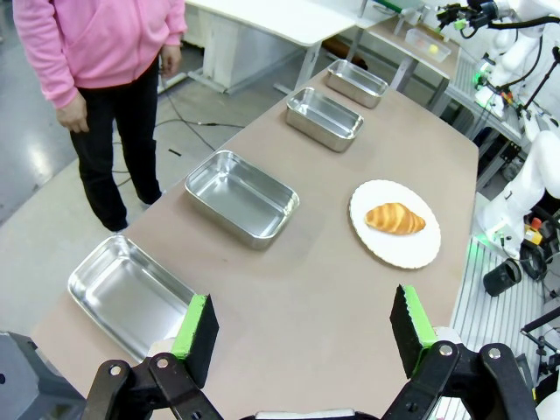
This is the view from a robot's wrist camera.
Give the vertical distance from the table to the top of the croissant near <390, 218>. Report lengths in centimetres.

~4.7 centimetres

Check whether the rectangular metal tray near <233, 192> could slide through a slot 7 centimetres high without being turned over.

yep

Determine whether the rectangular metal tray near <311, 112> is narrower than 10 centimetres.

nope

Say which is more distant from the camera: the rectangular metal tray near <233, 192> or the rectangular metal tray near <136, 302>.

the rectangular metal tray near <233, 192>

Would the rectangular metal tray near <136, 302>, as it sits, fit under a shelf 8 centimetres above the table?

yep

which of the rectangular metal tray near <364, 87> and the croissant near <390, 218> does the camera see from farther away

the rectangular metal tray

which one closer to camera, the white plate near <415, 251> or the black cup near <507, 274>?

the white plate

